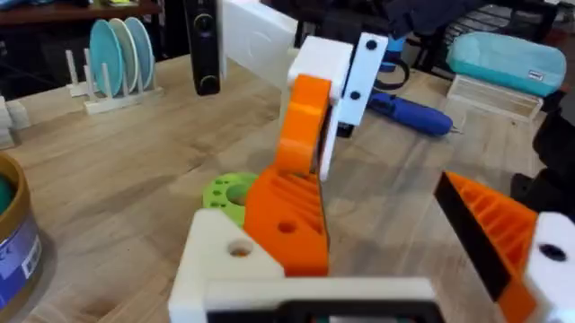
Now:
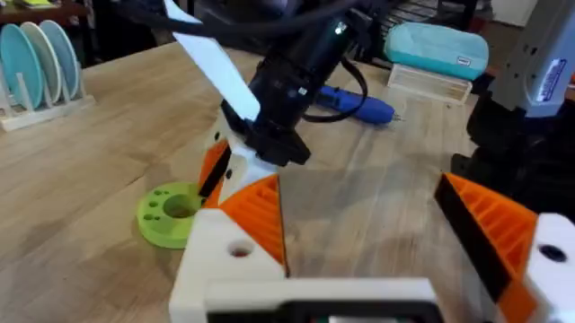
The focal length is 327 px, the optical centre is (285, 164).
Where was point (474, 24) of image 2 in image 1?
[552, 36]
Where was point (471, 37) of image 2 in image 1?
[546, 50]
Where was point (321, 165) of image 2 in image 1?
[370, 171]
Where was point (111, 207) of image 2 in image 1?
[172, 190]
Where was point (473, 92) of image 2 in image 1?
[543, 110]
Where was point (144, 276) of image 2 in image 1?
hidden
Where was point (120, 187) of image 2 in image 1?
[181, 173]
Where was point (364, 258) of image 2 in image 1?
[408, 268]
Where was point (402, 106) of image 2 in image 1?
[462, 119]
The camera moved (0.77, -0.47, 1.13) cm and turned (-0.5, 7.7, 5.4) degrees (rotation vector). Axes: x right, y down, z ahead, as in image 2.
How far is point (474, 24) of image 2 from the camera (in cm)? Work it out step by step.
In image 1: (552, 36)
Lens distortion: small
Without the rotation = (552, 36) rotated by (0.5, -7.7, -5.4) degrees = (475, 24)
Disparity in x = 475 − 474 = 1 px, too small to triangulate
Estimated depth ≈ 175.5 cm
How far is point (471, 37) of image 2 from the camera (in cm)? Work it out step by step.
In image 1: (546, 50)
Lens distortion: small
Without the rotation = (546, 50) rotated by (0.5, -7.7, -5.4) degrees = (471, 37)
Disparity in x = 471 − 471 = 0 px, too small to triangulate
Estimated depth ≈ 73.4 cm
